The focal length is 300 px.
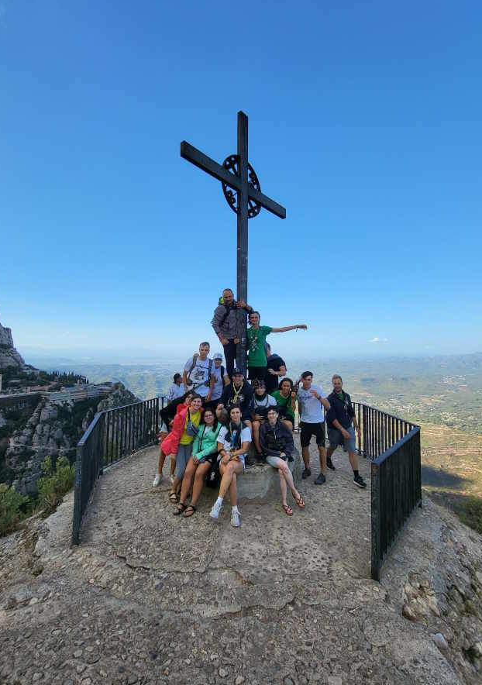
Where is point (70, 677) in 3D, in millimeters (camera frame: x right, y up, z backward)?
(-1176, -2304, -2110)

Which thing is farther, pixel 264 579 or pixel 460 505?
pixel 460 505

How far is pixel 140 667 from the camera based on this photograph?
2250 mm

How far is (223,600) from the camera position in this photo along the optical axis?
298 centimetres

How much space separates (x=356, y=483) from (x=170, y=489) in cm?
342

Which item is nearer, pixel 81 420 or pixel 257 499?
pixel 257 499

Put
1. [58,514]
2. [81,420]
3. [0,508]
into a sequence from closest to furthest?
[58,514]
[0,508]
[81,420]

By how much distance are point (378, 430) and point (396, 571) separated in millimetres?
4153

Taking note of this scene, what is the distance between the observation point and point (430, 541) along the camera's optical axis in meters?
4.37

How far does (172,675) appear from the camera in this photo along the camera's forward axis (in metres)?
2.22

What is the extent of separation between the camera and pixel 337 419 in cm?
596

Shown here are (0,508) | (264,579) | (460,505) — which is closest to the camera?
(264,579)

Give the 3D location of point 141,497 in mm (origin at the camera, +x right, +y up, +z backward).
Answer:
(-1642, -2538, -4984)

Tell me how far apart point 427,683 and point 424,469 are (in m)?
91.3

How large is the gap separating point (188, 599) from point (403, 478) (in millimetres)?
3268

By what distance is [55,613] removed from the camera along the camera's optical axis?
2.75 m

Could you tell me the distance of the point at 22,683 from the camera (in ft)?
6.75

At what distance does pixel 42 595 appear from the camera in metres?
2.98

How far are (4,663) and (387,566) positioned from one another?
370 cm

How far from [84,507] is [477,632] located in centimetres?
475

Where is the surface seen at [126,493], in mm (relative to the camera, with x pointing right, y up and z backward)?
(-1940, -2550, -5125)

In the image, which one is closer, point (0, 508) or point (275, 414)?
point (275, 414)

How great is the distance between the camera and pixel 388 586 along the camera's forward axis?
3339 millimetres
